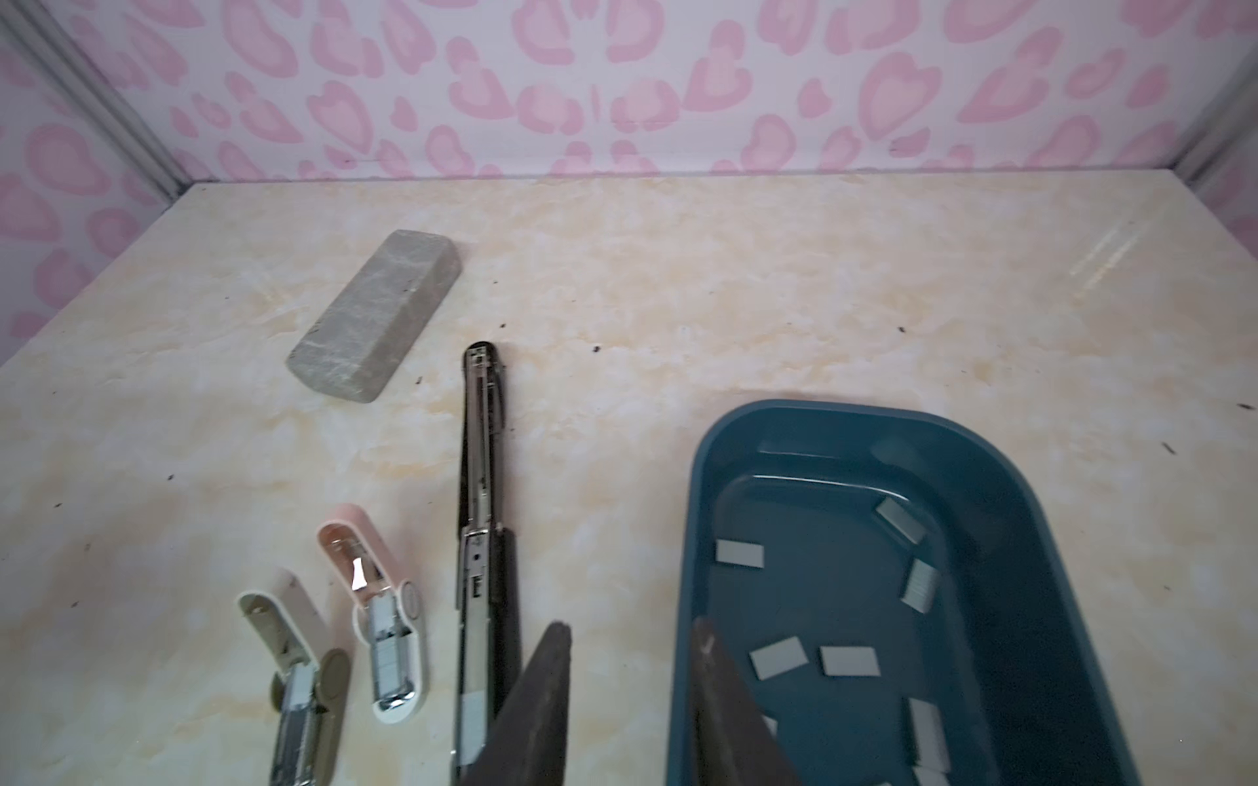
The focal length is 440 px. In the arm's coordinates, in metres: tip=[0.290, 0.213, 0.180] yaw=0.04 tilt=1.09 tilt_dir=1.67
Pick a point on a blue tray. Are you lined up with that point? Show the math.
Blue tray: at (797, 465)
Where the gripper would land if lowered vertically: (656, 695)
Gap right in the picture ~ 0.095 m
Gap up in the picture ~ 0.114 m
Picture right, in the arm's axes = (cos(yaw), sin(yaw)) = (cos(0.04), sin(0.04)) = (0.999, 0.040)
Picture up, in the arm's axes = (-sin(yaw), cos(yaw)) = (-0.040, 0.999)
Move = gap right * picture right + gap up * picture up = 0.095 * (0.999, 0.040) + 0.114 * (-0.040, 0.999) = (0.090, 0.118) m
Goal = tip + move = (0.290, 0.213) + (0.090, 0.118) = (0.380, 0.331) m
Distance to move = sqrt(0.090**2 + 0.118**2) = 0.148 m
Lined up (within 0.02 m)? 0.148 >= 0.02, so no
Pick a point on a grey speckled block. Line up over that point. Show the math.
Grey speckled block: at (347, 355)
Where the gripper would land if lowered vertically: (656, 695)
Gap right in the picture ~ -0.226 m
Gap up in the picture ~ 0.206 m
Picture right, in the arm's axes = (cos(yaw), sin(yaw)) = (cos(0.04), sin(0.04)) = (0.999, 0.040)
Picture up, in the arm's axes = (-sin(yaw), cos(yaw)) = (-0.040, 0.999)
Move = gap right * picture right + gap up * picture up = -0.226 * (0.999, 0.040) + 0.206 * (-0.040, 0.999) = (-0.234, 0.197) m
Goal = tip + move = (0.290, 0.213) + (-0.234, 0.197) = (0.056, 0.410) m
Distance to move = sqrt((-0.234)**2 + 0.197**2) = 0.306 m
Lined up before the move (within 0.02 m)? 0.306 >= 0.02, so no
